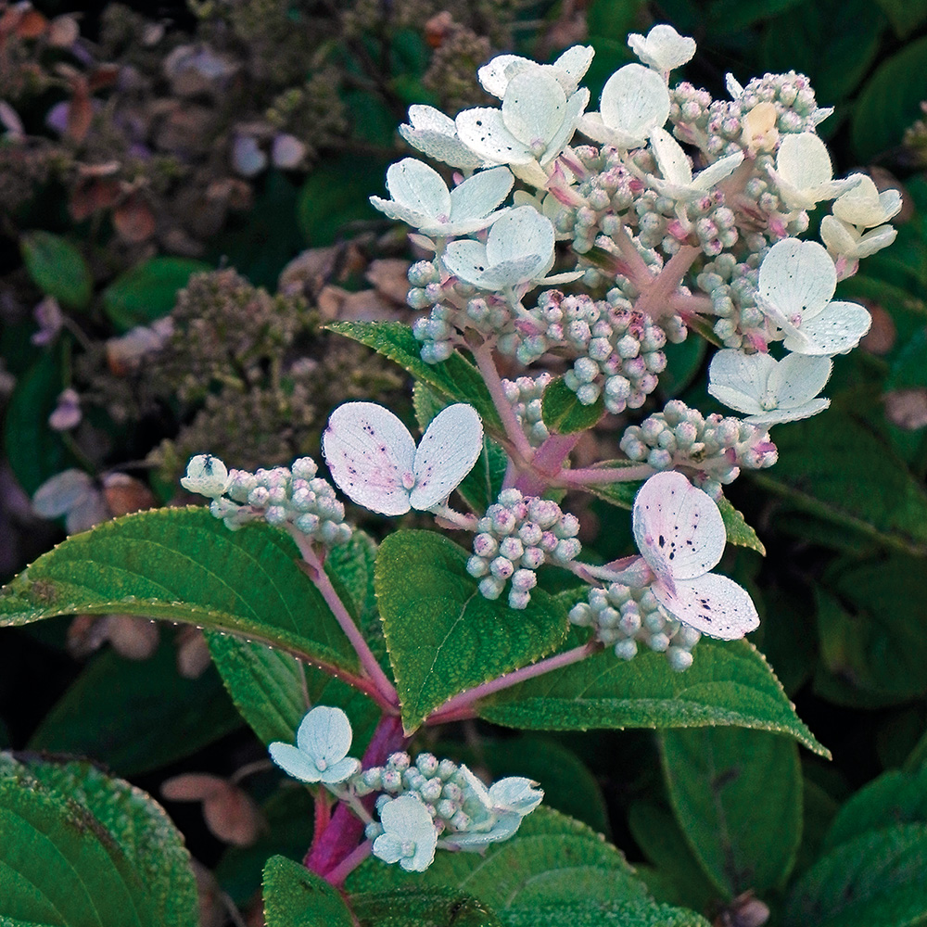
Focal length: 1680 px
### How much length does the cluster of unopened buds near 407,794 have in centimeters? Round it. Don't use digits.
Five centimetres.

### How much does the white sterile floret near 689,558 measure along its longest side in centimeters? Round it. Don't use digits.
Three centimetres.

